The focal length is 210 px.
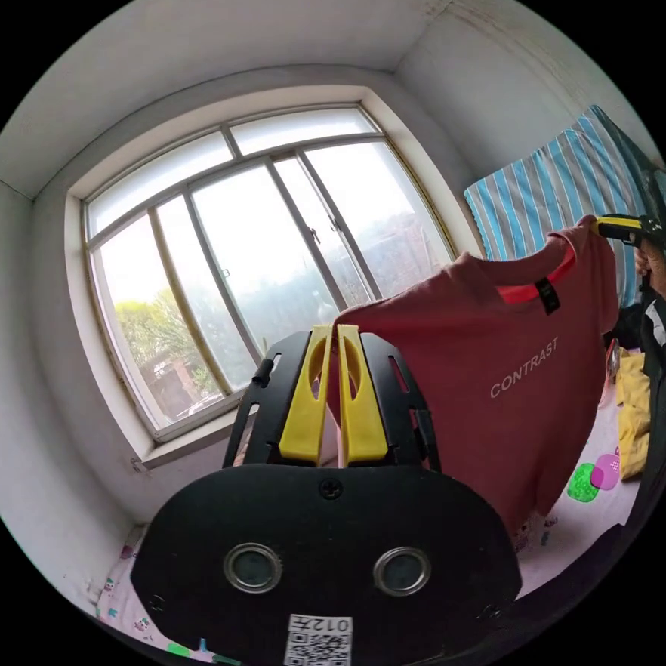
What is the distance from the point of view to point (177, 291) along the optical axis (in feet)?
3.397

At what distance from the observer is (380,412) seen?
7.5 cm

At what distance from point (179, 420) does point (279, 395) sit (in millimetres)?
1513

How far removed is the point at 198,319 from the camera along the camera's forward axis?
3.598 feet

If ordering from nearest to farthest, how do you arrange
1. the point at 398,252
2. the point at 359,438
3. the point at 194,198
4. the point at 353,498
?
1. the point at 353,498
2. the point at 359,438
3. the point at 194,198
4. the point at 398,252

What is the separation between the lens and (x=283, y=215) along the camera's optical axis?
1.212 metres

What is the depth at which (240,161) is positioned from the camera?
1.042m

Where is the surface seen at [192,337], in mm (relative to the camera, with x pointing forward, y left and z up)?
(1092, 826, -33)

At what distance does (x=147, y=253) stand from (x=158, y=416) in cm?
104.6

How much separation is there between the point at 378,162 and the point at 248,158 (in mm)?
1015

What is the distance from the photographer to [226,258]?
112.7 centimetres

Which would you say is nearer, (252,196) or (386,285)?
(252,196)

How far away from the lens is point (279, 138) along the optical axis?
1099 mm

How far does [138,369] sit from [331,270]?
143.0cm

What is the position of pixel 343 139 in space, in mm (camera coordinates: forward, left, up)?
(1220, -91, 1483)

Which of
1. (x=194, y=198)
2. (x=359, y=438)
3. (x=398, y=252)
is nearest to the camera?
(x=359, y=438)

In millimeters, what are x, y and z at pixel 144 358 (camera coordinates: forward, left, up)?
(1003, 1172, -166)

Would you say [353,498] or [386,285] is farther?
[386,285]

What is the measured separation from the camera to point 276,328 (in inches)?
49.76

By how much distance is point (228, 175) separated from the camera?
1056 mm

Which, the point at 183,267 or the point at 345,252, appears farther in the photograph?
the point at 345,252

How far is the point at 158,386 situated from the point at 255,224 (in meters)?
1.197

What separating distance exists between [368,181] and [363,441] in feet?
5.861
